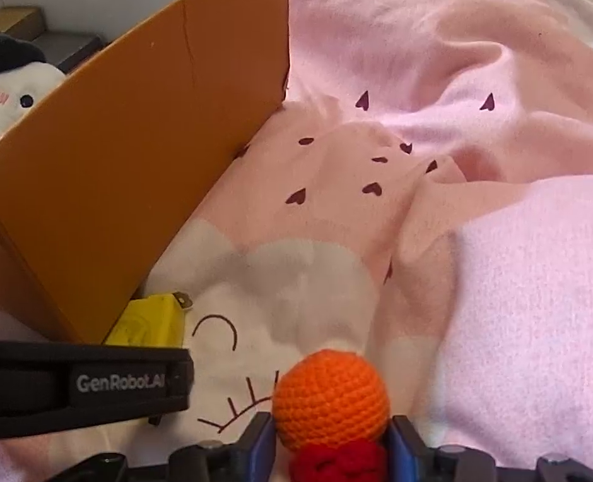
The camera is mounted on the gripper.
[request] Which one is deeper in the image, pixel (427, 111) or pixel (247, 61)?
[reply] pixel (427, 111)
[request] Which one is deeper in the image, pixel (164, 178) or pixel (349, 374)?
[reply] pixel (164, 178)
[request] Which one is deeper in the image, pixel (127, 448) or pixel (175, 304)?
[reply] pixel (175, 304)
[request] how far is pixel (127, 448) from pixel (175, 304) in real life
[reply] 6.9 cm
